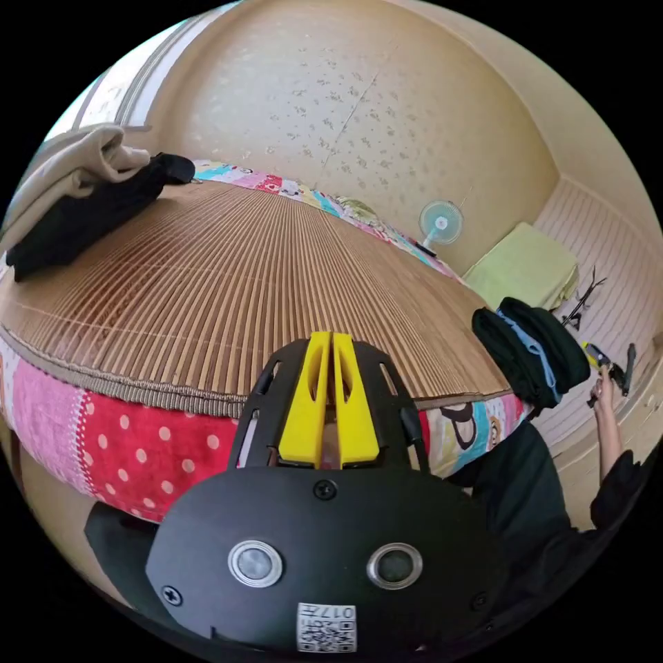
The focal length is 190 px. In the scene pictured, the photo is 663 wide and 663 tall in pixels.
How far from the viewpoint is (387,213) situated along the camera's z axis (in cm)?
161.0

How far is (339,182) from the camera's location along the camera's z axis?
1.348 metres

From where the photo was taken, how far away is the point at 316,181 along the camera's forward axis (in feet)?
4.298

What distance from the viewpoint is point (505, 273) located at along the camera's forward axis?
174.9cm

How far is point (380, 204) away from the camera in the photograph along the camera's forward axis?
5.037ft

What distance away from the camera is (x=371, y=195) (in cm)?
146.9

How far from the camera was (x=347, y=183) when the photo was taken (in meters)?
1.361

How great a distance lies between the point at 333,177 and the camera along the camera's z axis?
130.3cm

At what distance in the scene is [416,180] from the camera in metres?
1.374
